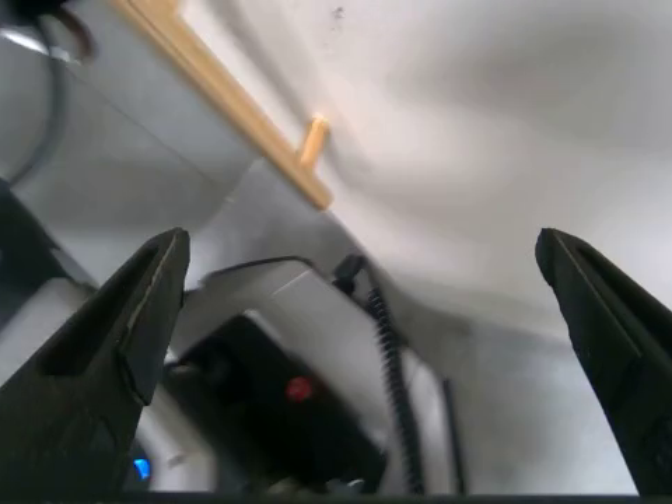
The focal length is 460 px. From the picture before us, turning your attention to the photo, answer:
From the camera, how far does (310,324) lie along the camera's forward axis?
0.696 meters

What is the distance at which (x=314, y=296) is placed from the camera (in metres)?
0.707

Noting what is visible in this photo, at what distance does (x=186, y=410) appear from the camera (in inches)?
20.49

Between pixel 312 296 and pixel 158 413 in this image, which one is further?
pixel 312 296

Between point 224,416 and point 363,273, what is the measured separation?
12.48 inches

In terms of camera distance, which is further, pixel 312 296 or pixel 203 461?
pixel 312 296

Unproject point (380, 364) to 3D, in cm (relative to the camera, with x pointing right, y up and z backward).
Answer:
(6.5, -16.6, -67.8)

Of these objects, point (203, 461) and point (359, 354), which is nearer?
point (203, 461)

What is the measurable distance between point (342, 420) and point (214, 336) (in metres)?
0.227

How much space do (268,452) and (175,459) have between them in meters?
0.134

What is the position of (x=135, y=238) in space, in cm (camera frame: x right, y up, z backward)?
(-44.0, 2.9, -100.2)

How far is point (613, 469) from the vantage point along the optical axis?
58.7cm

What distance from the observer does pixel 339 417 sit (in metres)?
0.639

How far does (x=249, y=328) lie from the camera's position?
693mm

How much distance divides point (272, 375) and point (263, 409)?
1.91 inches

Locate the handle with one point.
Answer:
(223, 97)

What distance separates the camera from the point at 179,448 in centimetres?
48.5

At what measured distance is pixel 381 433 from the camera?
640mm
